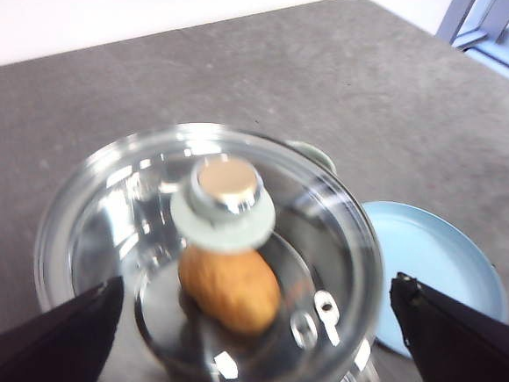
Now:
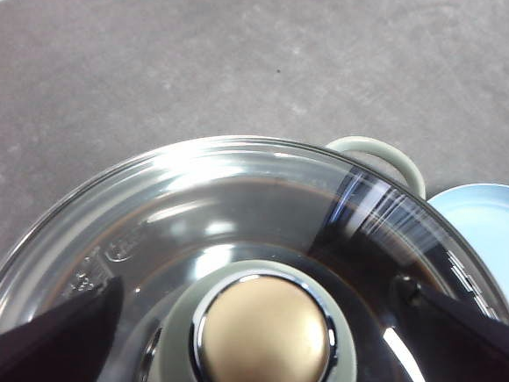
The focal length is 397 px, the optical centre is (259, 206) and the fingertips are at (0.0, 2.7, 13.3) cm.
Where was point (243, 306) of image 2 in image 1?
[219, 169]
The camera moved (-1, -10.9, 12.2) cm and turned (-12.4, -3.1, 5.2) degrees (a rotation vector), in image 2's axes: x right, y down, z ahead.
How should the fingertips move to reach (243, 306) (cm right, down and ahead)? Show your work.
Match in image 1: (219, 169)
Lens distortion: small
Corrected for the turn = (219, 169) rotated by (12.4, 3.1, -5.2) degrees = (232, 83)
Disparity in y = 83 − 306 = -223 px
Pixels from centre = 83 − 206 = -123 px
Depth = (focal length × move down − pixels from centre × move ahead) / disparity = (397 × (-10.9) − (-123) × 12.2) / (-223) = (-4327.3 − (-1500.6)) / (-223) = -2826.7 / (-223) = 12.7 cm
Right of the camera = (x − centre x) × depth / focal length = (243 − 259) × 12.7 / 397 = -0.5 cm
Down from the camera = (y − centre y) × depth / focal length = (306 − 206) × 12.7 / 397 = 3.2 cm
From the fingertips = (right, down, depth) − fingertips = (-0.5, 3.2, 12.7) − (0.0, 2.7, 13.3) = (-0.5, 0.5, -0.6) cm
If I closed now, would that point be between the fingertips? yes
